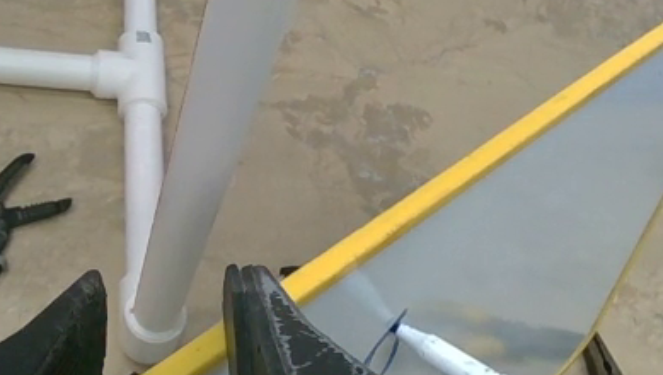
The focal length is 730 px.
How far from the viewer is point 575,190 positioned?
0.272 metres

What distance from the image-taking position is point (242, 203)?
1.634 feet

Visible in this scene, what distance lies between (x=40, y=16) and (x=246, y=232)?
0.753 feet

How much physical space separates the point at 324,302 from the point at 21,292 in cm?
30.1

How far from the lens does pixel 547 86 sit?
67.5 centimetres

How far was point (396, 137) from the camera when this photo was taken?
0.581m

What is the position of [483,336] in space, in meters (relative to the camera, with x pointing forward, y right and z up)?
(0.286, 0.055, -0.055)

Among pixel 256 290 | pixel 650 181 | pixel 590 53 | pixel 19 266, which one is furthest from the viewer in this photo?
pixel 590 53

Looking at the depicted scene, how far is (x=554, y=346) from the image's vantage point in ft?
1.324

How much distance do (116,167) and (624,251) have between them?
0.304 m

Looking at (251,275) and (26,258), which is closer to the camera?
(251,275)

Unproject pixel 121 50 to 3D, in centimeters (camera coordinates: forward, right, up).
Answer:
(50.1, -14.9, 9.7)

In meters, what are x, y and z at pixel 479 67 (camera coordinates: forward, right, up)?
(0.658, 0.125, 0.105)

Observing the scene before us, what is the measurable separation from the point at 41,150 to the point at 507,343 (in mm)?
312

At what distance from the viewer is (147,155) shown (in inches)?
18.10

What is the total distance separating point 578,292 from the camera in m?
0.368

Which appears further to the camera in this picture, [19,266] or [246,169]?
[246,169]

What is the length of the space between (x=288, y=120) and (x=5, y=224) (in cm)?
22.2

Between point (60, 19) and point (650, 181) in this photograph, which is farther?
point (60, 19)

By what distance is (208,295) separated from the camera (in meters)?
0.453

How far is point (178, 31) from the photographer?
56.1 centimetres

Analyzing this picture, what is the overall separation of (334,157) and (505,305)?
27.7 centimetres

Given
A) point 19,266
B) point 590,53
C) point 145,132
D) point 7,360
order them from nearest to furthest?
point 7,360 → point 19,266 → point 145,132 → point 590,53
